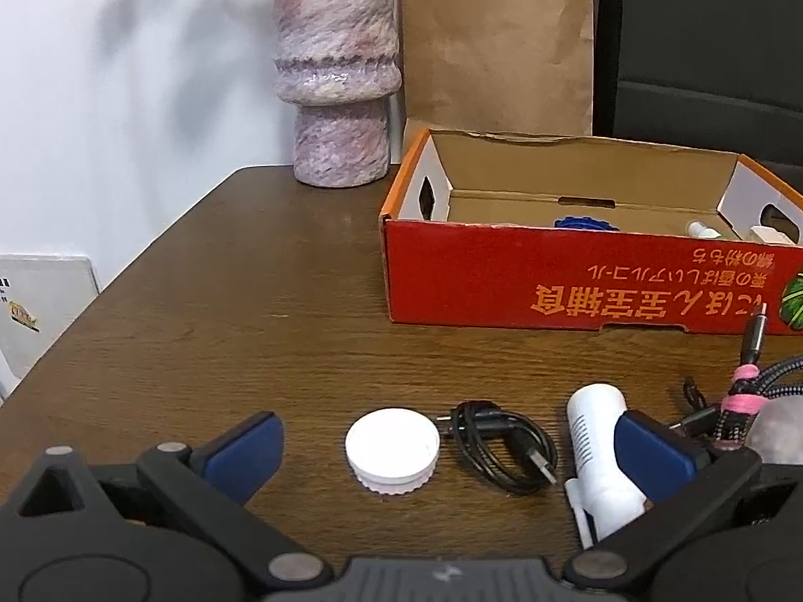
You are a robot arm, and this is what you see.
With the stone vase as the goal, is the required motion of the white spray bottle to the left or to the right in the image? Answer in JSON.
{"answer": "left"}

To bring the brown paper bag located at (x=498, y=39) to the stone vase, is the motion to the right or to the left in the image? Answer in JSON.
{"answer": "left"}

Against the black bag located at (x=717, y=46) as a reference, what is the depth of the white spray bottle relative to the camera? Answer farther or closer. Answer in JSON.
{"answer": "closer"}

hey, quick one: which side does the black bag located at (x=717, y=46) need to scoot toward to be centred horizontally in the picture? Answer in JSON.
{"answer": "left"}

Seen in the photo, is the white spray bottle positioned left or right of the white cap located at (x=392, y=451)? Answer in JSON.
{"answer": "right"}

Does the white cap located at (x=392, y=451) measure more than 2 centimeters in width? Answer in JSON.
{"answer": true}

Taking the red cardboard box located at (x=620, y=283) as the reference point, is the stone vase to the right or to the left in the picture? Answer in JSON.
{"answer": "left"}

